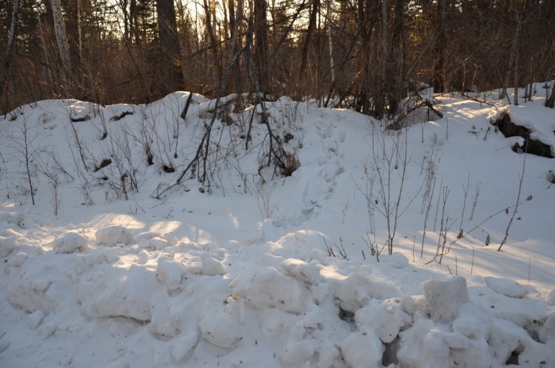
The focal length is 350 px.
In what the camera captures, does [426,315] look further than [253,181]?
No

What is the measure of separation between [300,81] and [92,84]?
4786 millimetres

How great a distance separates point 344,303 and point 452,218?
2808 mm

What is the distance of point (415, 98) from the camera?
23.9 ft

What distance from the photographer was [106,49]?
1114 cm

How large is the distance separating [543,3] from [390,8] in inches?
162

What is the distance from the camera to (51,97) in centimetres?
1134

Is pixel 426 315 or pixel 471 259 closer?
pixel 426 315

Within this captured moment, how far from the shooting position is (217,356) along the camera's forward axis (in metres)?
2.26

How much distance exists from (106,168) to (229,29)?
547cm

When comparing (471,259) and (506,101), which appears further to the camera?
(506,101)

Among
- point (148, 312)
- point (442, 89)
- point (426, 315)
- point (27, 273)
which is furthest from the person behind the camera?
point (442, 89)

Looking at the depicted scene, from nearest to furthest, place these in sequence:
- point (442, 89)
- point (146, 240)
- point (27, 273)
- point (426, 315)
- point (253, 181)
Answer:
point (426, 315) → point (27, 273) → point (146, 240) → point (253, 181) → point (442, 89)

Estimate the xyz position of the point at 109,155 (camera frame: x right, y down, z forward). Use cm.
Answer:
(-356, -60, 741)

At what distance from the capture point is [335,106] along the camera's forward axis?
8.15 metres

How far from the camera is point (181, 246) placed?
343 centimetres

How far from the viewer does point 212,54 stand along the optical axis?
372 inches

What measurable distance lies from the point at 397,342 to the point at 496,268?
59.1 inches

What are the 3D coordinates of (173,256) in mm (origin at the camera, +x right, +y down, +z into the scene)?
(-943, 658, 3164)

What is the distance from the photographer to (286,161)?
20.4ft

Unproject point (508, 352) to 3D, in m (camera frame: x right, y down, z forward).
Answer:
(1.25, 0.91, 1.89)

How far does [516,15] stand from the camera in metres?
7.46

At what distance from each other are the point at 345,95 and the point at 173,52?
4848 millimetres
